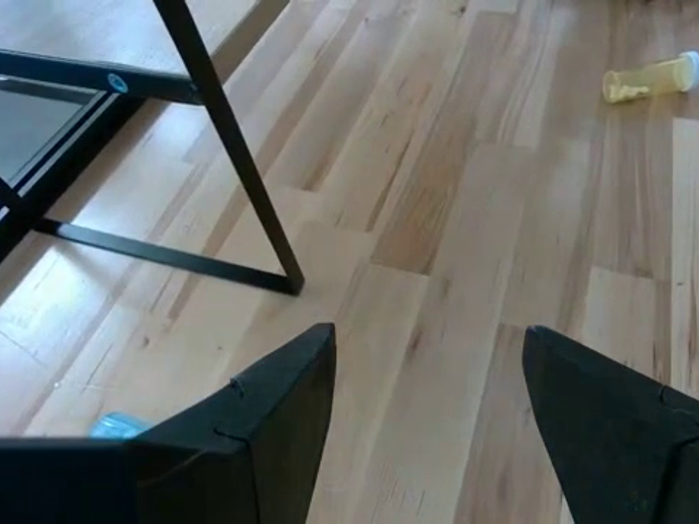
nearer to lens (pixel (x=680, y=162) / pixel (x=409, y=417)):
pixel (x=409, y=417)
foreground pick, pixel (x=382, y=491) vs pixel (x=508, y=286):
pixel (x=382, y=491)
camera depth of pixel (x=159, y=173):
0.35 m
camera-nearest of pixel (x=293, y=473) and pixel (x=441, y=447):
pixel (x=293, y=473)
